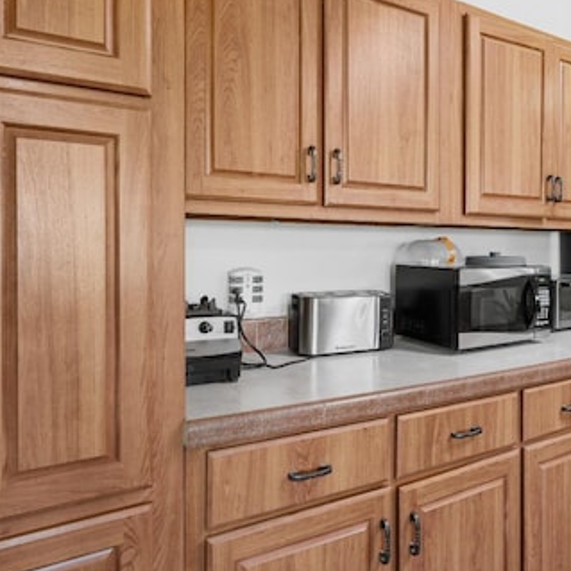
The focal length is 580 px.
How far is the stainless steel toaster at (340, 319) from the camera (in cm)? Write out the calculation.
Opposite edges: (287, 325), (393, 321)
Actual span: about 35.4 cm
Span in the image = sqrt((393 - 287)^2 + (325 - 321)^2) = 106 px
Depth = focal length * actual span / span in the image = 580 * 35.4 / 106 = 193.7 cm
